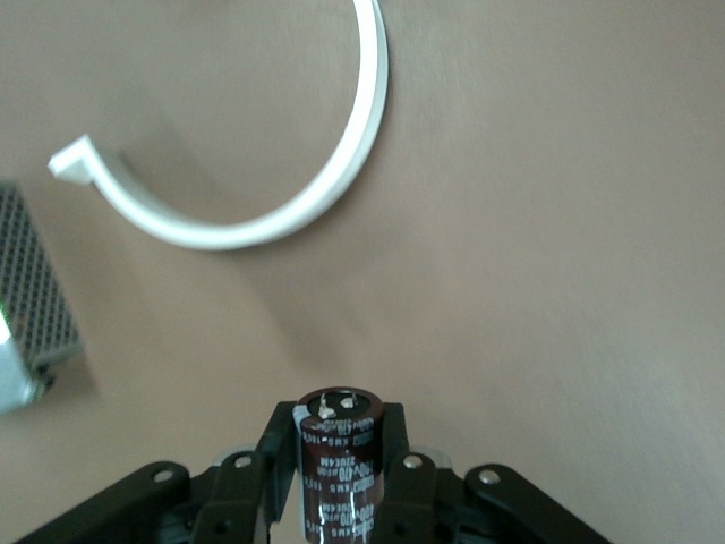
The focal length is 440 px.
Query: The curved white bracket at (x=284, y=214) from the dark cylindrical capacitor at (x=338, y=459), distance? Tell me briefly.
Result: It's about 11.1 centimeters.
Query: Where along the depth axis is pixel (x=374, y=371), counting from the camera? Tell me briefly.
Result: 22.4 centimeters.
Query: Hey, which is nearer the camera, the dark cylindrical capacitor at (x=338, y=459) or the curved white bracket at (x=284, y=214)? Tell me briefly.
Result: The dark cylindrical capacitor, by the look of it.
Query: At what distance from the camera does pixel (x=18, y=175) appear? Tell me briefly.
Result: That's 25.5 centimeters.
Query: From this vantage point, how far off is pixel (x=566, y=376)? Tell me briefly.
Result: I'd estimate 20.4 centimeters.
Query: Work out how far pixel (x=596, y=31) is from the camera's viewpoint. Tell me briefly.
Result: Close to 18.2 centimeters.
